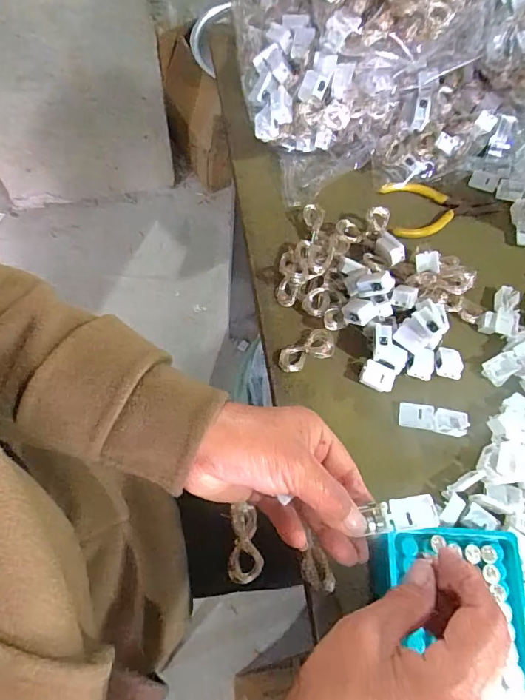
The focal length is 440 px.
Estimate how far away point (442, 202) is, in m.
0.43
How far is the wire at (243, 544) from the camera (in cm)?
31.2
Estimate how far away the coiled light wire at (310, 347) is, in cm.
37.3
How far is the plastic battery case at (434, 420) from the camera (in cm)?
36.0
